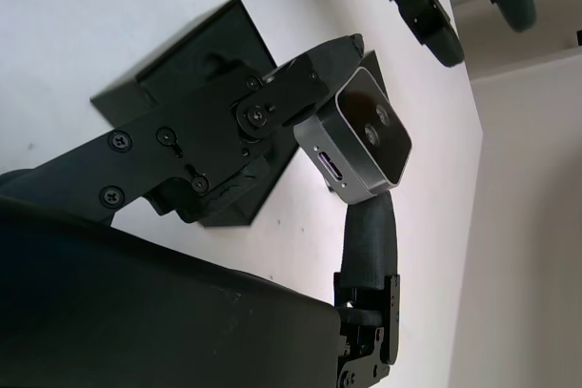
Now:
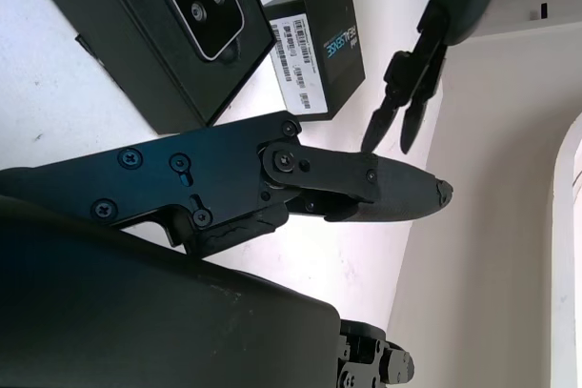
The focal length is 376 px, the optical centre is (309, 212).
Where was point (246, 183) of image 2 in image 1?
moved
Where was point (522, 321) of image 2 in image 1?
out of view
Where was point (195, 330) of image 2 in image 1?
on the gripper
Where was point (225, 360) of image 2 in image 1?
on the gripper
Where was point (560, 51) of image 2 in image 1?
out of view
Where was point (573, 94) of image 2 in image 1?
out of view
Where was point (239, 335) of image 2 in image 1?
on the gripper
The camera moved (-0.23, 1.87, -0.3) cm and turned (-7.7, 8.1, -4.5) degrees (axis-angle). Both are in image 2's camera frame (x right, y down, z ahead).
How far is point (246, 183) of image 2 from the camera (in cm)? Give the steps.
In image 1: it moved, so can't triangulate
Estimated depth: about 8.4 cm
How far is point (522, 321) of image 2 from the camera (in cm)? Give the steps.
In image 1: out of view, so can't triangulate
Estimated depth: about 59.7 cm
